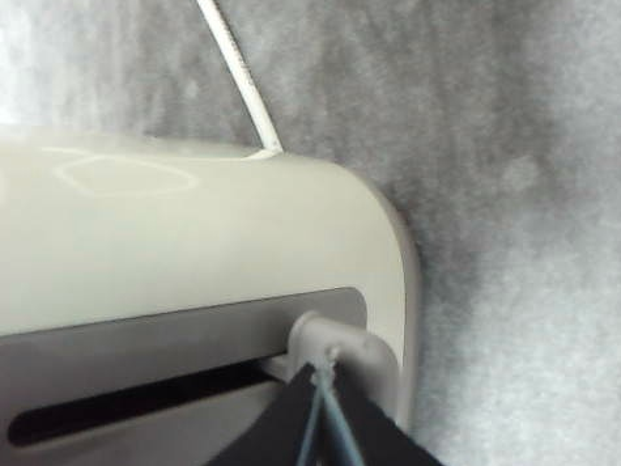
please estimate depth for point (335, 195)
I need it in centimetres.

18.2

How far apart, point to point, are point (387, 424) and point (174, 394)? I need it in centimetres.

5.8

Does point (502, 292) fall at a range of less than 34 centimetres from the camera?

Yes

